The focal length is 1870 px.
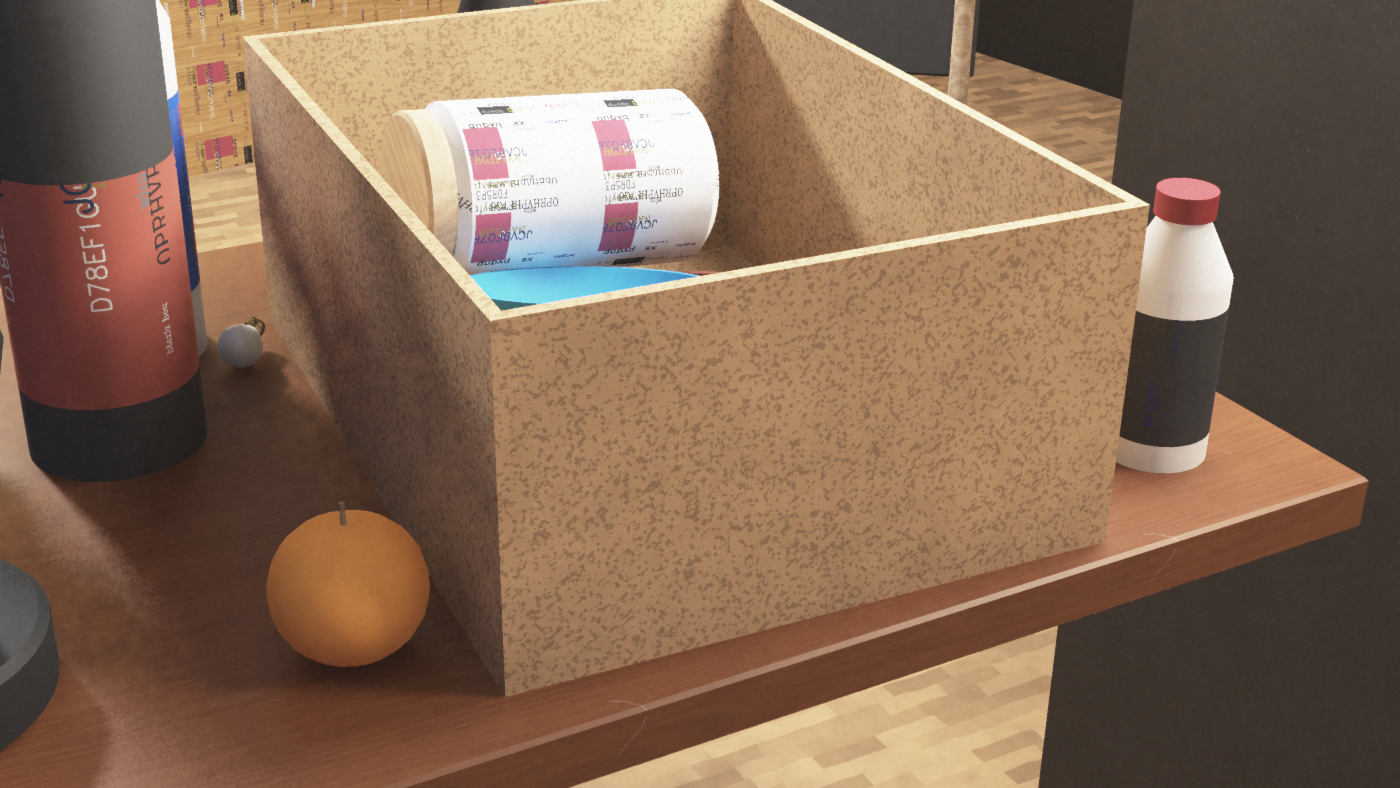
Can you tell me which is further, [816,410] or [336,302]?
[336,302]

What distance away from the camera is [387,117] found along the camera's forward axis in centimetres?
105.8

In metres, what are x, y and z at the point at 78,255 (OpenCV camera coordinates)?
(-0.288, -0.064, 0.864)

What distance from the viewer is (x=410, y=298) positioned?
0.788 m

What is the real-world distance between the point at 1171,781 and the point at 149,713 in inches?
44.49

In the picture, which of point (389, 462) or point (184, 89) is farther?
point (184, 89)

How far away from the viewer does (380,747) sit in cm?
73.5

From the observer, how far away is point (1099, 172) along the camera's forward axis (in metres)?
3.920

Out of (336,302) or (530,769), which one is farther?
(336,302)

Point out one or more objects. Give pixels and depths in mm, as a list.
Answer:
- jar [557,178]: 898 mm
- bulb [242,343]: 1018 mm

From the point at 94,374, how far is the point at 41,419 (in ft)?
0.141

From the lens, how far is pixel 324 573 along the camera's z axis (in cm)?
74.9

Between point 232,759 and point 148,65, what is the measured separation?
0.327 meters

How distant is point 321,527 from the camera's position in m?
0.766

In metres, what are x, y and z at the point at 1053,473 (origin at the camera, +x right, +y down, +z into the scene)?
(0.161, 0.036, 0.848)

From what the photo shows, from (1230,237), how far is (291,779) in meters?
0.966

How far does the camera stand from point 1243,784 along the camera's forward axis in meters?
1.572

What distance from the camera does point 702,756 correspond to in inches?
84.92
